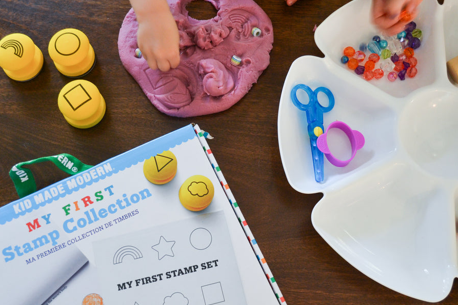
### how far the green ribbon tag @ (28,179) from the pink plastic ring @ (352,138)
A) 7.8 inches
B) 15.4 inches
B

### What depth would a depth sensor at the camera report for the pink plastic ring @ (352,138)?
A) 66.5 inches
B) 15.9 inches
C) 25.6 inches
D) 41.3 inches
C

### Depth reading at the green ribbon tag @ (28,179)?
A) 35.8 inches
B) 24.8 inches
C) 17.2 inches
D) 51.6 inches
B

